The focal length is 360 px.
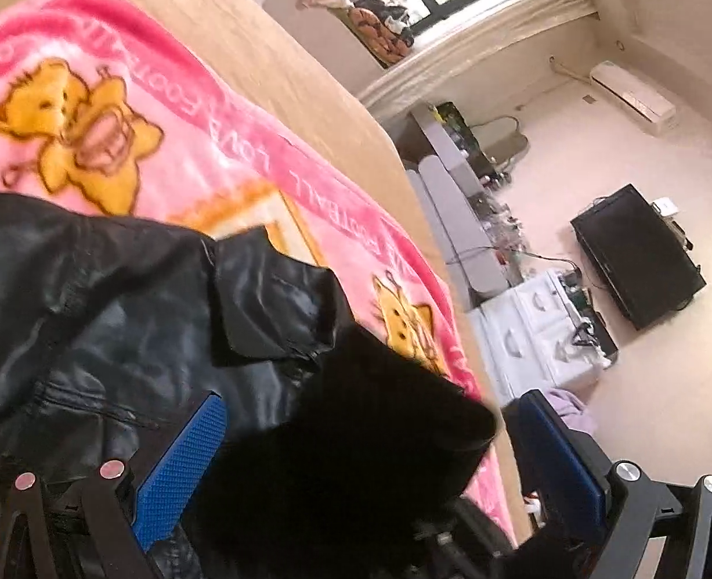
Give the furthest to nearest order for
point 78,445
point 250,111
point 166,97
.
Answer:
point 250,111, point 166,97, point 78,445

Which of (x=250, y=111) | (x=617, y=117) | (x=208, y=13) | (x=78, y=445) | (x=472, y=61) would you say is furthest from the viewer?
(x=472, y=61)

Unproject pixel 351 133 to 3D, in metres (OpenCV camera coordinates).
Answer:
(-0.018, -0.500, 1.069)

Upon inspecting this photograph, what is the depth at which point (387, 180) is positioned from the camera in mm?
1129

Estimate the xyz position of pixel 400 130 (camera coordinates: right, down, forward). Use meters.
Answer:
(0.376, -1.370, 2.856)

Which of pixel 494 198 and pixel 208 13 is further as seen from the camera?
pixel 494 198

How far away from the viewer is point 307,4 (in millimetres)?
1943

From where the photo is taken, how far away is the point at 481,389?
0.812 m

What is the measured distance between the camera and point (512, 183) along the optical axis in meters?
2.312

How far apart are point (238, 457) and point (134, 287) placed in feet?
0.464

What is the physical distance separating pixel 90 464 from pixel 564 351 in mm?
1637

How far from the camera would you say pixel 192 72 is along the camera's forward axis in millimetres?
435

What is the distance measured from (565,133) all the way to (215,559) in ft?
9.646

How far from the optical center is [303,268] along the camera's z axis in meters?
0.432

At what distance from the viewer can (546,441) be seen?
0.082 metres

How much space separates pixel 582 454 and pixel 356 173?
879 millimetres

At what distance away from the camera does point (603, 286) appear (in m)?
1.605

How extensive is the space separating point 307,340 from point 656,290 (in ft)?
6.019

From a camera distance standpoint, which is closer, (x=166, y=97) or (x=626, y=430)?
(x=166, y=97)

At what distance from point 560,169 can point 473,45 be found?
116.9 cm

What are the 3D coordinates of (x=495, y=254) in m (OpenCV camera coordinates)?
(0.760, -0.197, 1.844)

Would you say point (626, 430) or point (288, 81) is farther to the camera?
point (626, 430)

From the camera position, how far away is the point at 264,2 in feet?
6.108
